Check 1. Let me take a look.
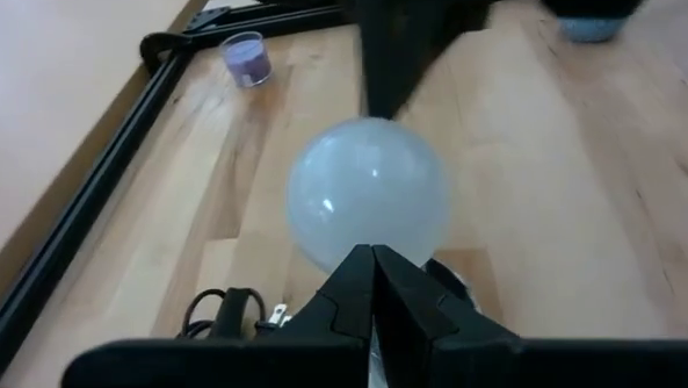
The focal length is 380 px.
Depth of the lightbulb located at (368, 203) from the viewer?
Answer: 12.2 centimetres
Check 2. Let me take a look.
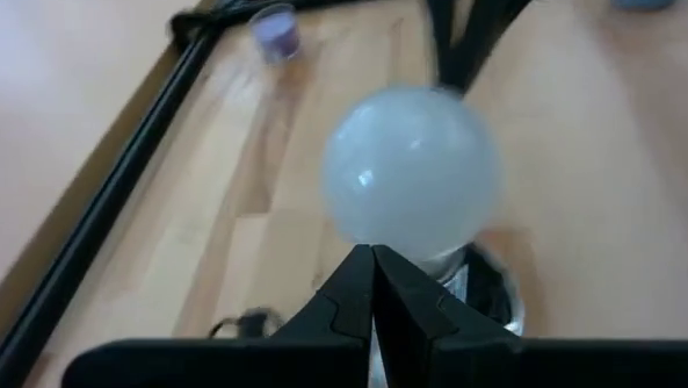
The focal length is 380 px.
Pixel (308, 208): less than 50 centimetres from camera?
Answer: yep
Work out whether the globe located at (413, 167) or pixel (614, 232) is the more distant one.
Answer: pixel (614, 232)
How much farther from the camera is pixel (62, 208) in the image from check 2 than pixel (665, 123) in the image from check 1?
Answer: 6.2 centimetres
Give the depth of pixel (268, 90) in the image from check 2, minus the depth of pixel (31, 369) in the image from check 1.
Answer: 15.0 centimetres
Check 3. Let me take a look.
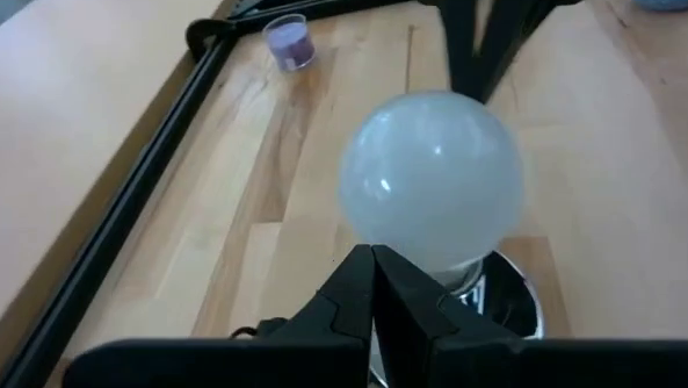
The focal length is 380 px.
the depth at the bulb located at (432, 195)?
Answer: 10.9 centimetres
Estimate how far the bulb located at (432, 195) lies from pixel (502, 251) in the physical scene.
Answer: 14.8 centimetres
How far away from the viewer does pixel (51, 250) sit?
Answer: 33.2 centimetres
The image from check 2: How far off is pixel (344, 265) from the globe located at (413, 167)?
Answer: 4.2 centimetres
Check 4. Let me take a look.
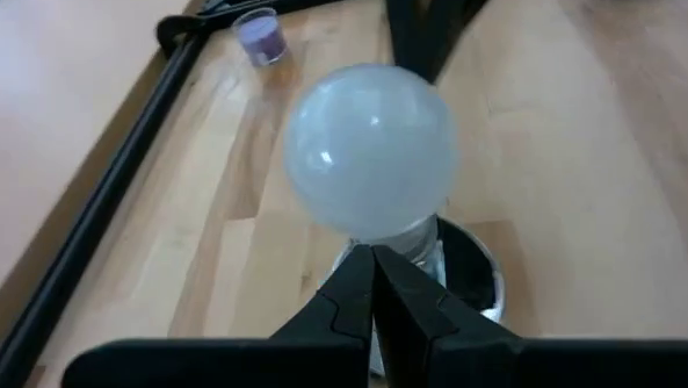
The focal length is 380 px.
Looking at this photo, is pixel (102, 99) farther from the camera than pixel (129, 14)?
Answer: nope
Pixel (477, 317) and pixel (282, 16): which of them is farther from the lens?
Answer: pixel (282, 16)
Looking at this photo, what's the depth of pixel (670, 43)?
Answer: 29.4 centimetres
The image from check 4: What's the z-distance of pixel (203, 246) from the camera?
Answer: 28.7 centimetres
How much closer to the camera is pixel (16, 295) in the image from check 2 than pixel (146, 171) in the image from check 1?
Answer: 6.8 centimetres
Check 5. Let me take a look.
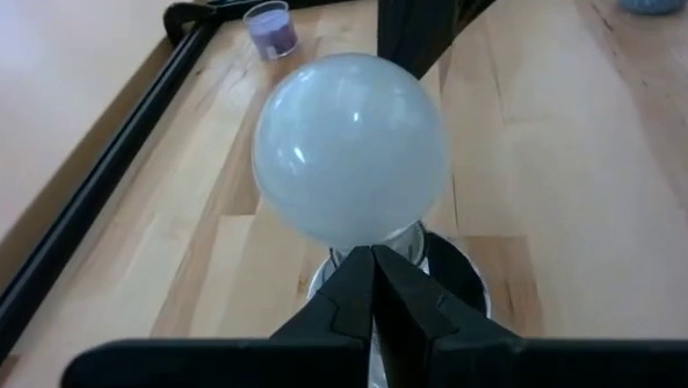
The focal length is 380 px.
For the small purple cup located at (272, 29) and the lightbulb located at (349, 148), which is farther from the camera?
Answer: the small purple cup
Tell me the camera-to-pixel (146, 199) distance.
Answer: 31.3 centimetres
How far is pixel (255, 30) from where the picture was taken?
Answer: 40.1 centimetres
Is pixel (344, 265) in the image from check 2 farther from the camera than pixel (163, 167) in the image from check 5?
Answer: nope
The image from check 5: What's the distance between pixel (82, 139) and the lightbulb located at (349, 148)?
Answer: 39.2 centimetres
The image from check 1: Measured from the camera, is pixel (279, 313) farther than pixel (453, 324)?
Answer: yep
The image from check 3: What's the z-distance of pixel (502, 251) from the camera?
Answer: 23.3 centimetres
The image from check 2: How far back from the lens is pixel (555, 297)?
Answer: 20.6 centimetres
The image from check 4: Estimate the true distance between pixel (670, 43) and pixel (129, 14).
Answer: 74.8 centimetres
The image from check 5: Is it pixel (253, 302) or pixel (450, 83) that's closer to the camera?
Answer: pixel (253, 302)
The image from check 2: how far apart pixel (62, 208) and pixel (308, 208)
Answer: 25.1 centimetres
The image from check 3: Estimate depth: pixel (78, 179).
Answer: 39.2 centimetres
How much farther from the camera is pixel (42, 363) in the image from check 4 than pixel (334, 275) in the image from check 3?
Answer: 17.7 centimetres
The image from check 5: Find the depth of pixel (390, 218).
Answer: 11.5 centimetres
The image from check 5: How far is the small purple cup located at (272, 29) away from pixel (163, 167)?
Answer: 18.5 centimetres
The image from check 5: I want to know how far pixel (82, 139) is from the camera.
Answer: 38.4 centimetres
